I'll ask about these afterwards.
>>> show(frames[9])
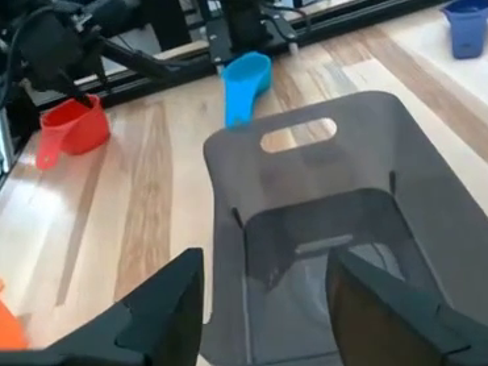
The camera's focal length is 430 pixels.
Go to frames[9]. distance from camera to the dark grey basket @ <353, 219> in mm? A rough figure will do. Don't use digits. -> three hundred twenty-four millimetres
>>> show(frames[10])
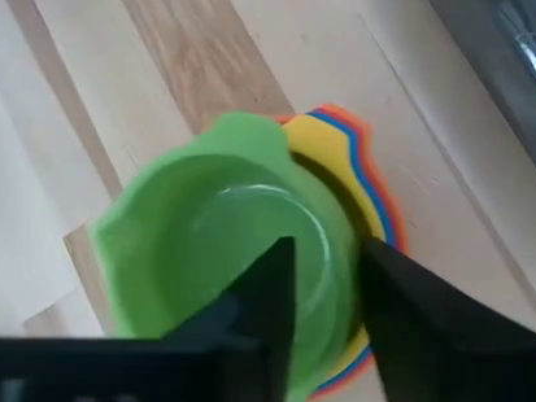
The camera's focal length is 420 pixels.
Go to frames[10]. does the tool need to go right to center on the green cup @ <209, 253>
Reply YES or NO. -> NO
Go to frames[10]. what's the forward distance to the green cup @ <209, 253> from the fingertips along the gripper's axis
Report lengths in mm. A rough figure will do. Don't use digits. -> sixteen millimetres
